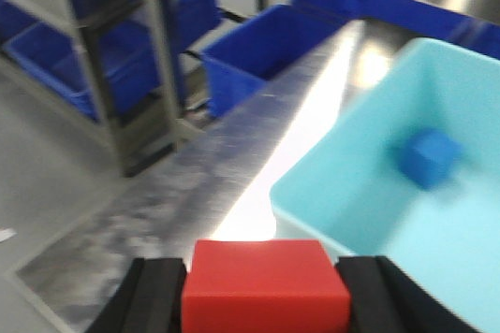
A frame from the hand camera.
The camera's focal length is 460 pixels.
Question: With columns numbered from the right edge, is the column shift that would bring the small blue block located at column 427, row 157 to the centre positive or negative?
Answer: positive

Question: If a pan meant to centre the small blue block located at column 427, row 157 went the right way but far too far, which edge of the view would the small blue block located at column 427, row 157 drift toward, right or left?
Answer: left

